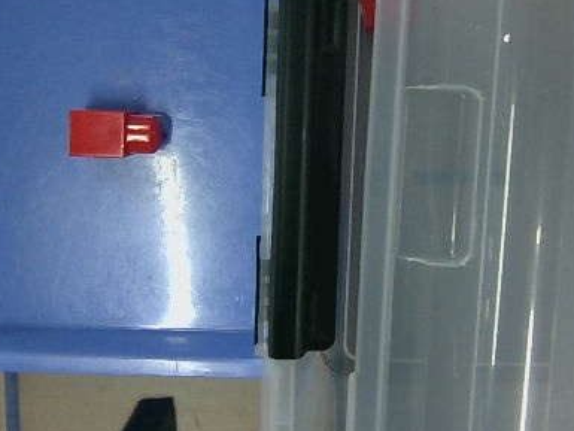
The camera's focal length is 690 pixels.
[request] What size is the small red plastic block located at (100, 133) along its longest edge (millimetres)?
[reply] That's around 58 mm.
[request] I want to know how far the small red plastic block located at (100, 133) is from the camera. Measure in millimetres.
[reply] Looks like 454 mm.
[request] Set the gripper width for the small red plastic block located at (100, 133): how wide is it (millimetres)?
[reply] I'd estimate 31 mm.
